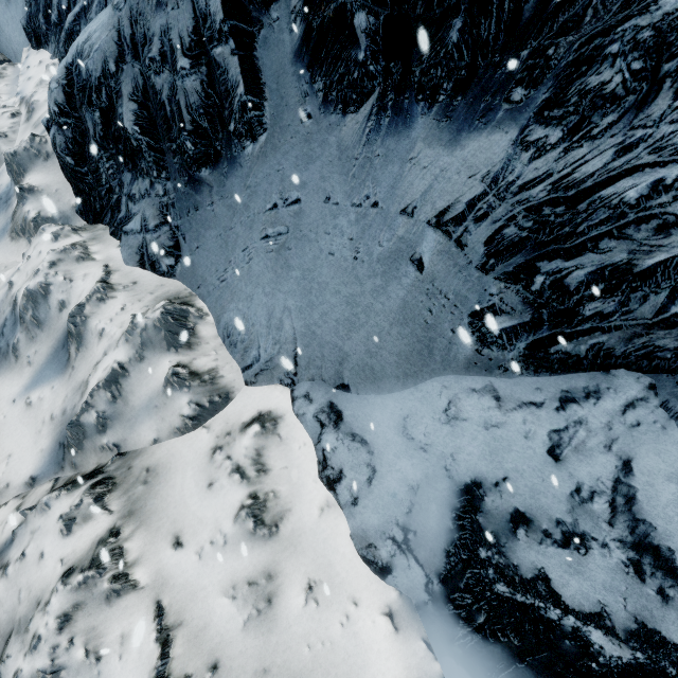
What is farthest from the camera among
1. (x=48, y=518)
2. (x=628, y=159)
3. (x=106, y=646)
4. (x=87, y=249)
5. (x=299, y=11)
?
(x=87, y=249)

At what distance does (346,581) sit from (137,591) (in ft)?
6.51

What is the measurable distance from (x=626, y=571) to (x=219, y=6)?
7.91m

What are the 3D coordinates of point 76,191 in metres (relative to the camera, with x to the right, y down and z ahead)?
(-5.34, -3.01, 6.91)

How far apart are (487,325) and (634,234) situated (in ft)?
4.18

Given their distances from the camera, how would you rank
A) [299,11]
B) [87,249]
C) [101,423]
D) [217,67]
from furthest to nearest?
[87,249] > [217,67] > [299,11] > [101,423]

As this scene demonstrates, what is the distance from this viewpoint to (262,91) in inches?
190

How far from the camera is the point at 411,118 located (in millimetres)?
3928

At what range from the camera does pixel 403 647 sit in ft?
9.77

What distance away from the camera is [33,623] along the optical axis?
3045 millimetres

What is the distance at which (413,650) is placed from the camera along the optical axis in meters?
2.96

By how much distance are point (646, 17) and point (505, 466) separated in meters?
3.70

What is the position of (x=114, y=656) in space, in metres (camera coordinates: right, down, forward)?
(-1.94, 2.75, 2.93)

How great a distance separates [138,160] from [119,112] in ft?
2.88

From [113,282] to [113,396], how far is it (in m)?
1.95

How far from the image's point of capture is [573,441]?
2908mm

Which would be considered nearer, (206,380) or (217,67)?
(206,380)

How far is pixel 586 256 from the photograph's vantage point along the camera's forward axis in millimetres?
2795

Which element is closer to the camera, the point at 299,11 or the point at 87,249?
the point at 299,11

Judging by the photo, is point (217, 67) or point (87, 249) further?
point (87, 249)

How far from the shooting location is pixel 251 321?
457 centimetres

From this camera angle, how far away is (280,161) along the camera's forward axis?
4.72 metres

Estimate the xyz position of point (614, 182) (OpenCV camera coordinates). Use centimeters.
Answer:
(220, -124, 270)
